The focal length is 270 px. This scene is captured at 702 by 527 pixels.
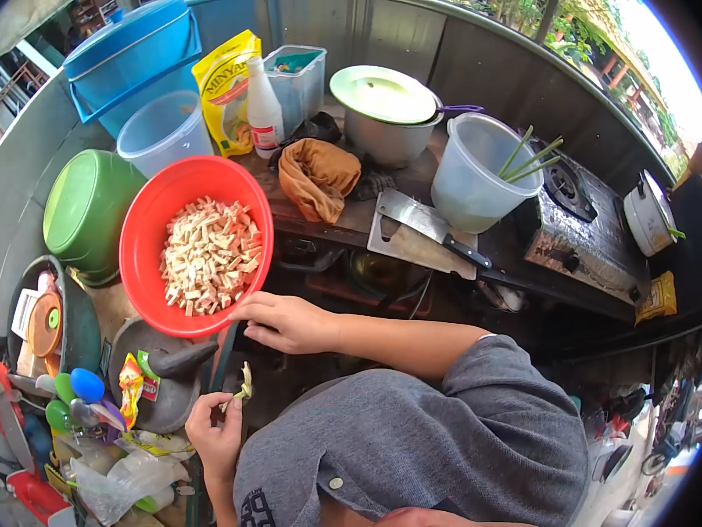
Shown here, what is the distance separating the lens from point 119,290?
47.1 centimetres

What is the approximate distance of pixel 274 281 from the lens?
4.033 ft

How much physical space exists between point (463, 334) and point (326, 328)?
0.18 meters

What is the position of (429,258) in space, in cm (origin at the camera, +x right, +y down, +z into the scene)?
(15.9, -1.1, 53.0)

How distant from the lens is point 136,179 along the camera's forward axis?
1.557 feet

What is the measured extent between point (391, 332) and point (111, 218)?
0.60 metres

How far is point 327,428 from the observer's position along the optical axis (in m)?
0.23

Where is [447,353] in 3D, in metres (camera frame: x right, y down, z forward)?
(0.120, 0.108, 0.303)

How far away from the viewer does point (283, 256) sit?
1026 millimetres

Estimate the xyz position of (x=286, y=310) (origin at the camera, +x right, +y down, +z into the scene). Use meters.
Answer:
(-0.075, 0.056, 0.309)

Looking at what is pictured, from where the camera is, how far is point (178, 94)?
0.45 m

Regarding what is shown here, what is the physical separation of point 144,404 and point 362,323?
0.47 meters

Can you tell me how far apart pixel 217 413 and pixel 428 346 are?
277 millimetres

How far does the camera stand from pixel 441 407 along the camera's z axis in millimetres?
213

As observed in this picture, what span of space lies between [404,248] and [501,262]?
0.24 meters

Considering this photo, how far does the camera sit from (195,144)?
1.433 feet

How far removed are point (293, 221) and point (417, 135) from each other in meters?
0.34

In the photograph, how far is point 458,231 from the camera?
54.2cm
